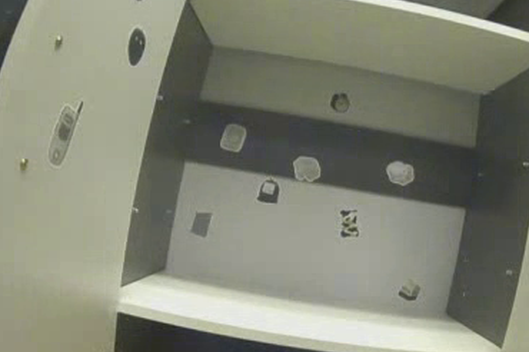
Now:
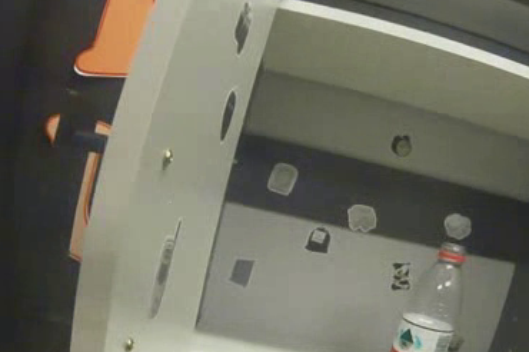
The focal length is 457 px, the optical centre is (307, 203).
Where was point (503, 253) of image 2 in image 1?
[452, 199]
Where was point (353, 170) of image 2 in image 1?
[298, 127]
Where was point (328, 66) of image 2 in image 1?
[260, 34]
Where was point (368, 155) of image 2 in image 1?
[310, 113]
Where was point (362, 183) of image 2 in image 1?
[307, 138]
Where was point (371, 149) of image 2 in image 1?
[312, 107]
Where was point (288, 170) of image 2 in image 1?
[237, 130]
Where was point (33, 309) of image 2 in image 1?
hidden
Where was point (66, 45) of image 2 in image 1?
hidden
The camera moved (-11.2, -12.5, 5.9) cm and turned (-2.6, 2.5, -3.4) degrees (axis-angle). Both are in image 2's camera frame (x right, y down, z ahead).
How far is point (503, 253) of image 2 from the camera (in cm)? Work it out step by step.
In image 1: (452, 199)
Lens distortion: too large to triangulate
Estimated depth: about 71.3 cm
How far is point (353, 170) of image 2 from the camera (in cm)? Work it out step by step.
In image 1: (298, 127)
Lens distortion: too large to triangulate
Estimated depth: about 69.4 cm
